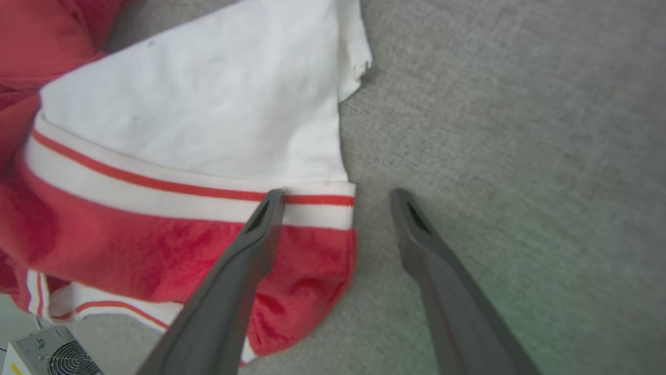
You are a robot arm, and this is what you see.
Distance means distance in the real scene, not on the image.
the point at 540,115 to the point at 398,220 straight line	5.4 cm
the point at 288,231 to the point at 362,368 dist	5.8 cm
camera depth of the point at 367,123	9.3 cm
